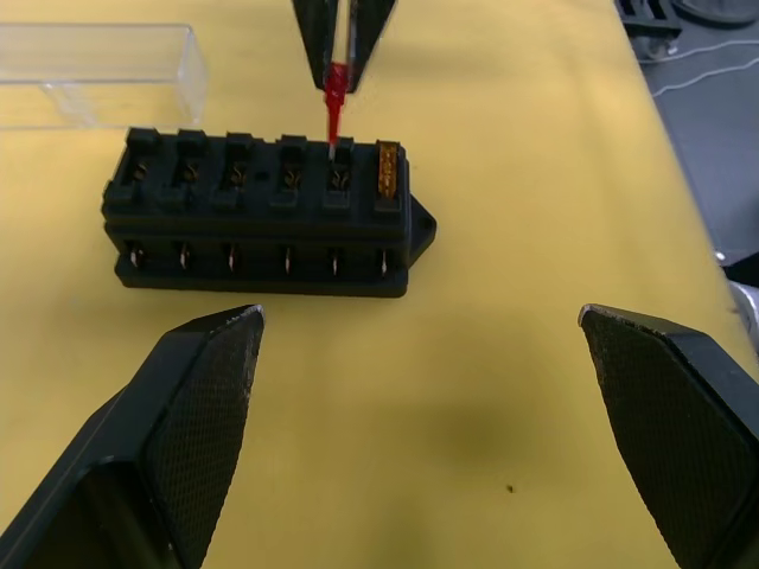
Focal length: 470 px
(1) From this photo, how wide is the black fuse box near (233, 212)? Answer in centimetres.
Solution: 4.7 cm
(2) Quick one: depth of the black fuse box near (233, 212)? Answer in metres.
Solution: 0.135 m
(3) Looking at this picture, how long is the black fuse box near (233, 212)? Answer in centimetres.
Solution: 10.2 cm
